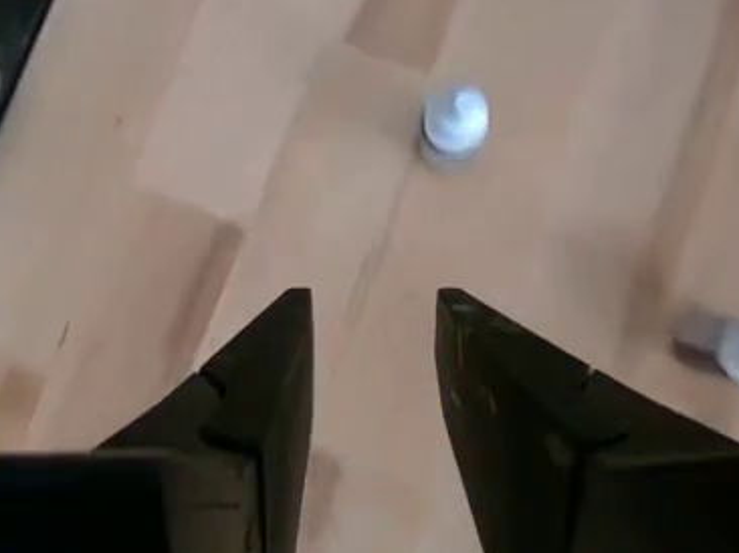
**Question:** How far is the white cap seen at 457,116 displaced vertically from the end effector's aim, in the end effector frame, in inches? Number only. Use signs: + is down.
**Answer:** -0.6

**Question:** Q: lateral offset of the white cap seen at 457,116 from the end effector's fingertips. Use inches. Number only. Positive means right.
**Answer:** +1.0

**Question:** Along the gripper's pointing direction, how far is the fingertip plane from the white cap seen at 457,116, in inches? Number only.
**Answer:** 2.9

